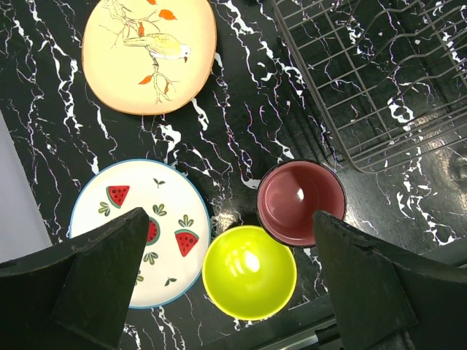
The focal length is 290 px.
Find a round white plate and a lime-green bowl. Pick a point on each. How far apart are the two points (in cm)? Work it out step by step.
Round white plate: pixel (128, 185), depth ≈ 40.8 cm
Lime-green bowl: pixel (249, 269), depth ≈ 37.3 cm
Difference in the image plane ≈ 20.3 cm
Depth difference = 40.8 - 37.3 = 3.5 cm
Total distance = √(difference in the image plane² + depth difference²) = √(20.3² + 3.5²) = 20.6 cm
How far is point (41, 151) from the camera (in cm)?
43.6
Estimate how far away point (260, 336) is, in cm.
39.6
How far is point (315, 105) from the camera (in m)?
0.39
